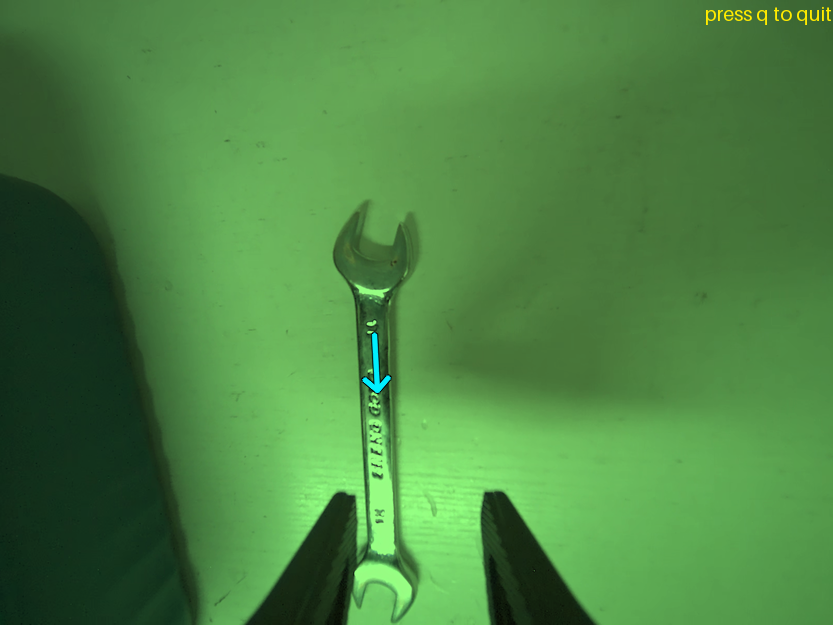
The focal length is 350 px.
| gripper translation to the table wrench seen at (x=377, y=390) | left 1.4 cm, up 0.4 cm and forward 4.4 cm |
